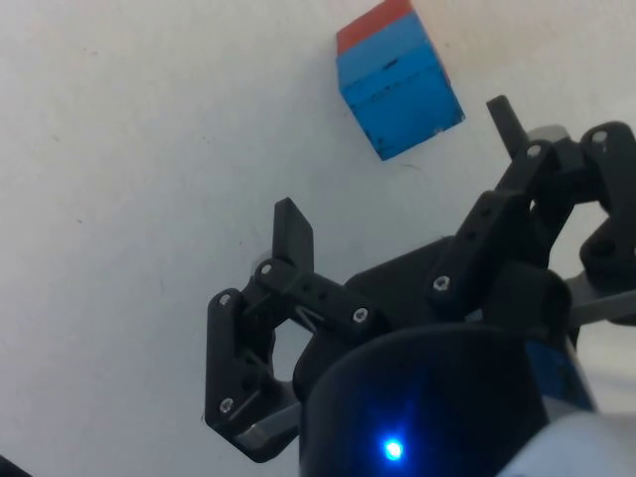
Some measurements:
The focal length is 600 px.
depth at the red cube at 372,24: 35.5 centimeters
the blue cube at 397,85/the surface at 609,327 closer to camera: The blue cube at 397,85
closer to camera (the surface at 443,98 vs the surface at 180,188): The surface at 443,98
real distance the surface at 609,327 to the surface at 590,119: 21.2 centimeters
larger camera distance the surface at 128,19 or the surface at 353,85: The surface at 128,19
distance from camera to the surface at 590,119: 42.3 centimeters
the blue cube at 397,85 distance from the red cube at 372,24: 7.1 centimeters
